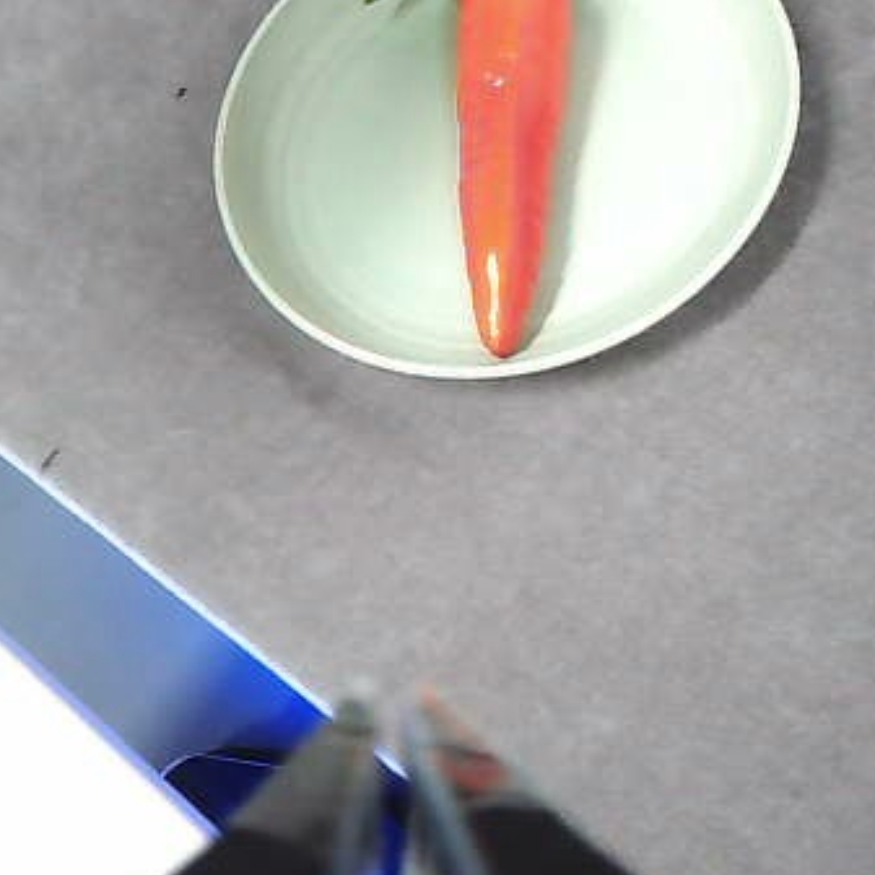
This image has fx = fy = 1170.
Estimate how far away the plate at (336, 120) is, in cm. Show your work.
Actual size ≈ 20.1 cm
Edges: (213, 154), (798, 110)
Apparent size = √((798 - 213)² + (154 - 110)²) = 587 px
Depth = focal length · actual size / apparent size = 1170 · 20.1 / 587 = 40.1 cm
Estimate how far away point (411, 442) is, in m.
0.39
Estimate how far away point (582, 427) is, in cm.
37.8
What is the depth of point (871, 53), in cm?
40.0
